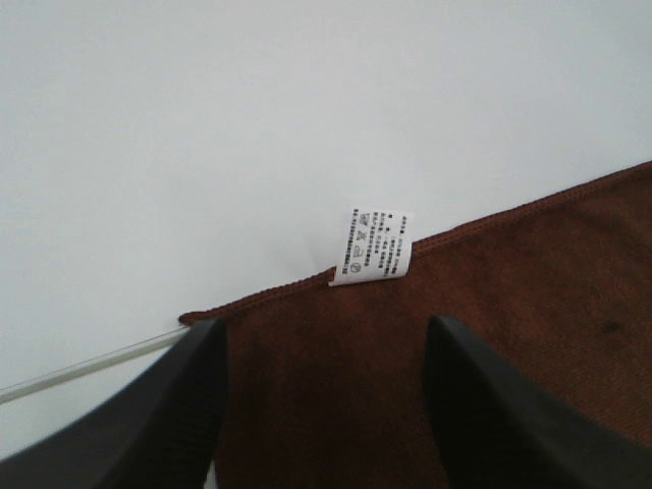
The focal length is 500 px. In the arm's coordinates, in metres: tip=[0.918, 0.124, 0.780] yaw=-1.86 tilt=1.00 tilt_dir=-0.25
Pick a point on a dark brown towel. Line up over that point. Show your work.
Dark brown towel: pixel (548, 275)
Spot straight below the gripper: (330, 425)
Offset right in the image: about 0.090 m
Offset up in the image: about 0.059 m
Image right, in the arm's axes = (cos(yaw), sin(yaw)) = (cos(-1.86), sin(-1.86)) = (-0.285, -0.958)
Image up, in the arm's axes = (-sin(yaw), cos(yaw)) = (0.958, -0.285)
Move = offset right * image right + offset up * image up = 0.090 * (-0.285, -0.958) + 0.059 * (0.958, -0.285) = (0.031, -0.103) m
Goal = tip + move = (0.918, 0.124) + (0.031, -0.103) = (0.949, 0.021) m
Length of the move = sqrt(0.031^2 + (-0.103)^2) = 0.108 m
Lined up before moving (within 0.02 m)? 0.108 >= 0.02, so no
